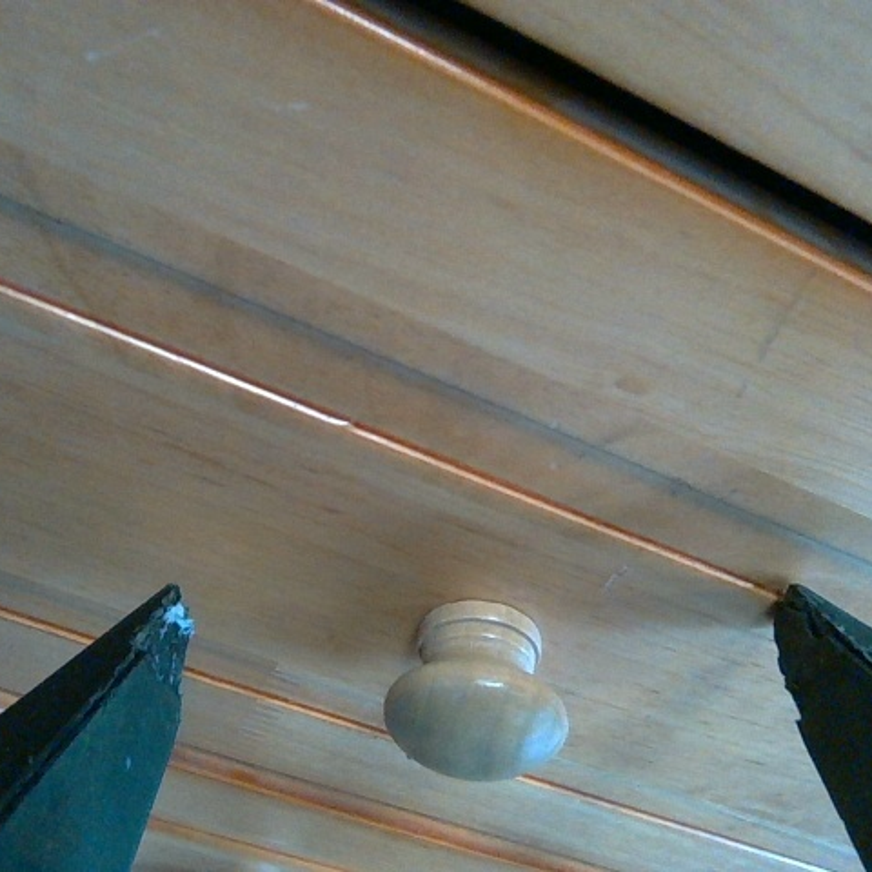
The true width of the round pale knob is 22 millimeters.
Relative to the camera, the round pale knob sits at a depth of 97 millimeters.
